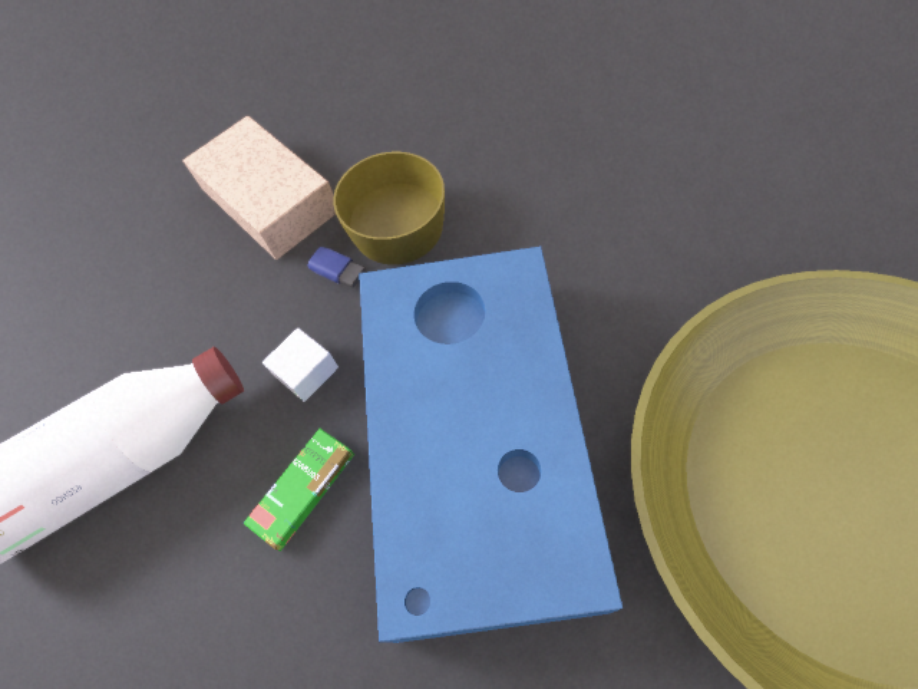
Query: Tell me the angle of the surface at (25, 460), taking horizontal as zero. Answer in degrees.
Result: 6°
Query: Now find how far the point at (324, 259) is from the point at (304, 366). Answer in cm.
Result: 8.2 cm
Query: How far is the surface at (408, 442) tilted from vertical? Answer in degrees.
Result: 90°
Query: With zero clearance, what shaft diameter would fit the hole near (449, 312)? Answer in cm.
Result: 3.9 cm
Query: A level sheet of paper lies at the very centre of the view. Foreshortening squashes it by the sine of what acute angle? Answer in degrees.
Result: 63°
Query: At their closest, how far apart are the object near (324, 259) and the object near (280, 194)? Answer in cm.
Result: 2.0 cm
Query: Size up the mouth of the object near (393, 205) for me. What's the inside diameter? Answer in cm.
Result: 6.7 cm
